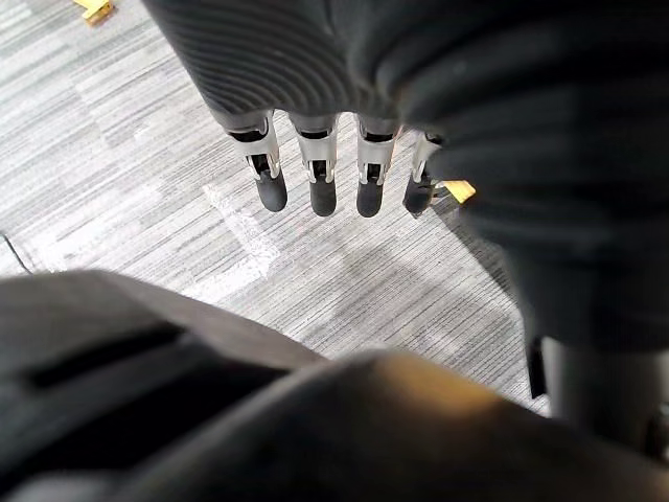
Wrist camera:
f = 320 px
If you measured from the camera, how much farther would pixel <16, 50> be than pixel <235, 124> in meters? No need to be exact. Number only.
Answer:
0.68
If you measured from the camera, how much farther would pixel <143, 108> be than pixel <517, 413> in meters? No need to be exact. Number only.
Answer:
0.65
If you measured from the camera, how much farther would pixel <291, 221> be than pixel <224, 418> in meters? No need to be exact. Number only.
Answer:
0.56
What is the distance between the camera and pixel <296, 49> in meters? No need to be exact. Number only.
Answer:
0.07
